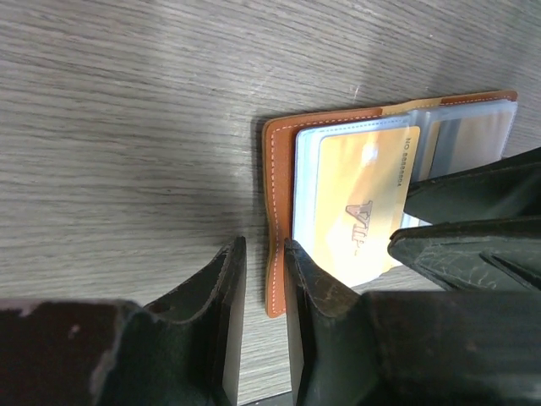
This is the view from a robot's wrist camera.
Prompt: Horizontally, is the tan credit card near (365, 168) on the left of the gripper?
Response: No.

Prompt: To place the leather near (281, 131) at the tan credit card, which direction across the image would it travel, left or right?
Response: Right.

